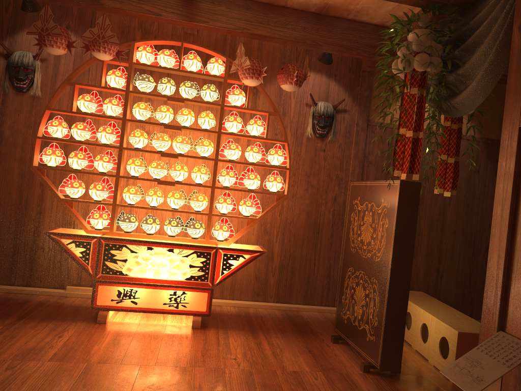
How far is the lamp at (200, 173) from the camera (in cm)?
362.5
